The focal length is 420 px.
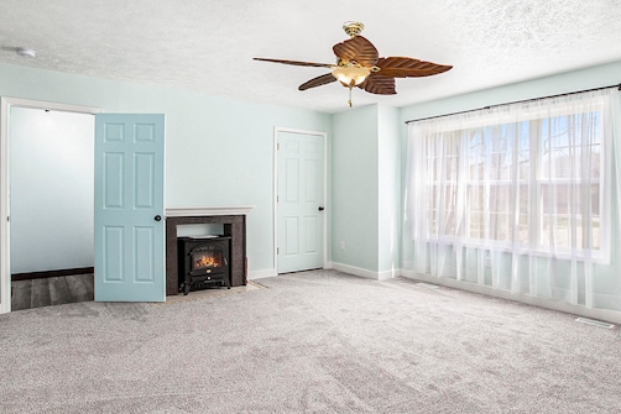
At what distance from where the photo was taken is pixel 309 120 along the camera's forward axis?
21.4ft

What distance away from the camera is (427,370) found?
9.33 feet

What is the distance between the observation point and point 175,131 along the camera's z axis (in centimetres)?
538

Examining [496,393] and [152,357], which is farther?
[152,357]

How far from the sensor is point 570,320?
12.8 ft

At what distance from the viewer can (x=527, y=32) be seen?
318 cm

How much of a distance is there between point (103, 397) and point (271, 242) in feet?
12.2

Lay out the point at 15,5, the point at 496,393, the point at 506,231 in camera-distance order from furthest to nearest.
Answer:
the point at 506,231 > the point at 15,5 > the point at 496,393

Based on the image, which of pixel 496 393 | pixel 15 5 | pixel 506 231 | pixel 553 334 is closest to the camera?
pixel 496 393

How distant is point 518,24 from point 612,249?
2379mm

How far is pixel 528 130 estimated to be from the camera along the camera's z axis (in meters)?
4.47

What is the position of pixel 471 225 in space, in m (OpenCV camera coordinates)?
(2.03, 0.23, 5.10)

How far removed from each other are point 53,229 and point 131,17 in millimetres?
4495

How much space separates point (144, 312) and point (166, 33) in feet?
8.96

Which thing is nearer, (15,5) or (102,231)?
(15,5)

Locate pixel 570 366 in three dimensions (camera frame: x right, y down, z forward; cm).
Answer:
(185, 113, 287)

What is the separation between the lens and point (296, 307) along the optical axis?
4497 mm

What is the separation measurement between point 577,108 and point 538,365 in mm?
2643

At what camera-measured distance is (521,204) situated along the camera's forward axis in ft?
14.9

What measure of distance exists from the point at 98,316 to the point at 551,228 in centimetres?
471

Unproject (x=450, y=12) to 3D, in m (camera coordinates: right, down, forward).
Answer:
(1.00, -1.38, 2.88)

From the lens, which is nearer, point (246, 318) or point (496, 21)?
point (496, 21)

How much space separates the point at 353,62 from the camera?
263 centimetres
